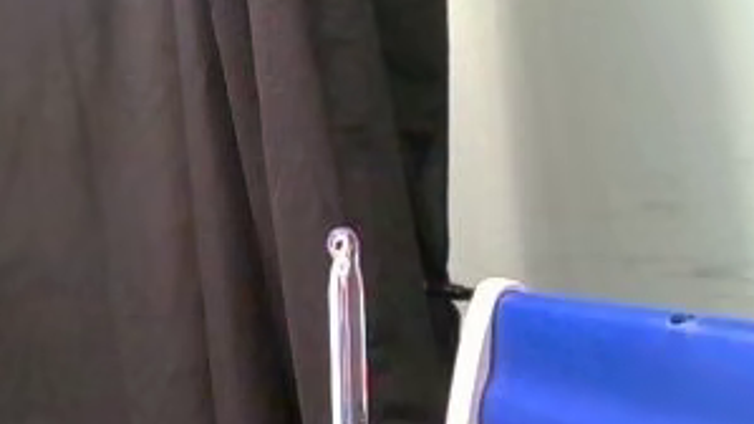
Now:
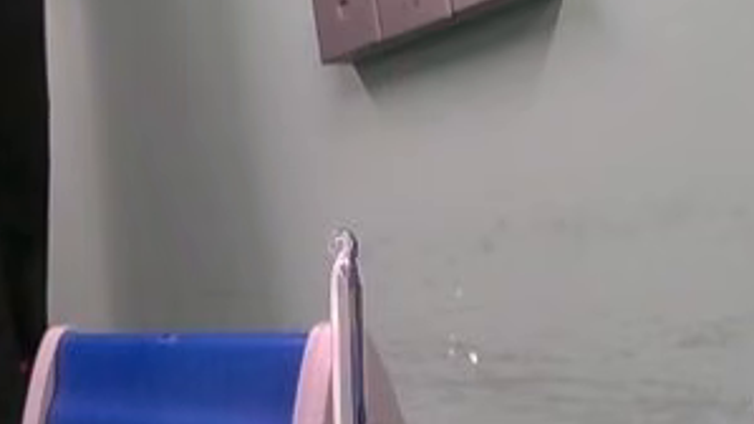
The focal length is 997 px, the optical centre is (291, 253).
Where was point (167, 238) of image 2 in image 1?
[592, 135]
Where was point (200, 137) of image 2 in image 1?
[638, 8]
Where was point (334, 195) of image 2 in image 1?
out of view
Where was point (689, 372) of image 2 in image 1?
out of view
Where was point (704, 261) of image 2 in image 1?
out of view
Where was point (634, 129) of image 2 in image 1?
out of view
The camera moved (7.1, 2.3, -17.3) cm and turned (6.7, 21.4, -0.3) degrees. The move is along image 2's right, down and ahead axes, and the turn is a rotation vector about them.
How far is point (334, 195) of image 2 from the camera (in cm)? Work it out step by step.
In image 1: out of view, so can't triangulate
Depth ≈ 101.7 cm
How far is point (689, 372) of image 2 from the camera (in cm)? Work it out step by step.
In image 1: out of view, so can't triangulate
Depth ≈ 71.9 cm
